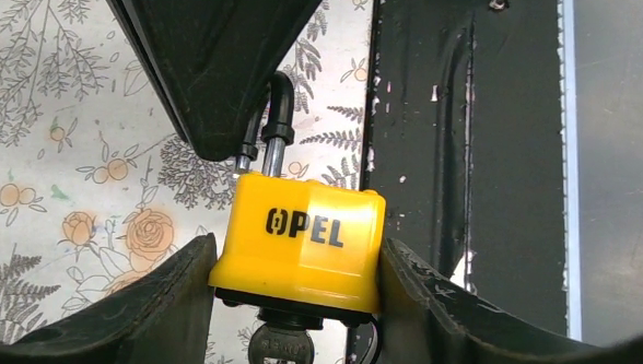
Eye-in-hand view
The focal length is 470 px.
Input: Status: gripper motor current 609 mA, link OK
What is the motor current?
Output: 609 mA
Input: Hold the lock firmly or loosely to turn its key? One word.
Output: Firmly
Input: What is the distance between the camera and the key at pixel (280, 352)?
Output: 13.2 cm
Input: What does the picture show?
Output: Dark gripper fingers hold a yellow padlock marked OPEL, with a key at its bottom, in front of a floral-patterned surface and a black panel.
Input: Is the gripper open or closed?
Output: The gripper is closed around an object.
